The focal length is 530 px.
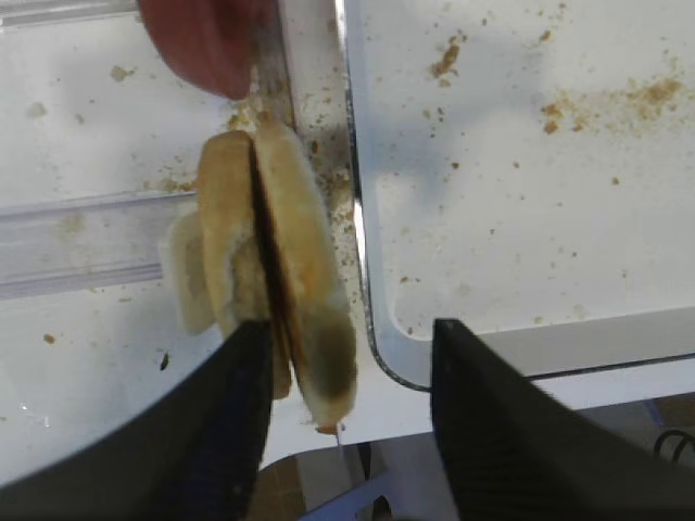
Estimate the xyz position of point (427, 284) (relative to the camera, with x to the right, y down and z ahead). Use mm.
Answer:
(34, 22, 232)

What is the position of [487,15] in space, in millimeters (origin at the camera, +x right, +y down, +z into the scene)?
(52, -82, 201)

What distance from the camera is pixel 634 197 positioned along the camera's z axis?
8.97 inches

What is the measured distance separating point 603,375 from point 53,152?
0.848ft

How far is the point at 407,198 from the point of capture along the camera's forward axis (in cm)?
21.9

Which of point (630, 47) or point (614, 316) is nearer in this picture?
point (630, 47)

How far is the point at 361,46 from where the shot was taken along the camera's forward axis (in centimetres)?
20.0

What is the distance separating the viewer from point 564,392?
0.845 ft

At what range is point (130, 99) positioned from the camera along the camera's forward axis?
0.20m

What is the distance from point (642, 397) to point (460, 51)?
19.0 cm

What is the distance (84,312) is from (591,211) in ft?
0.72

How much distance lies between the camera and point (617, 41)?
0.21 meters

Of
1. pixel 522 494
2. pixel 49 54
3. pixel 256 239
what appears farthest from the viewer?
pixel 49 54

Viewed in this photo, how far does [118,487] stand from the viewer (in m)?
0.06

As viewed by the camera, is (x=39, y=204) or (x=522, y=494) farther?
(x=39, y=204)

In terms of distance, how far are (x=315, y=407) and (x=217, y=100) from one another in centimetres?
12.4

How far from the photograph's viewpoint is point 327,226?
12.7 cm

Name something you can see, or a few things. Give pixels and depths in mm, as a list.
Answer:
- tray (364, 282): 210 mm
- bun halves (303, 255): 122 mm
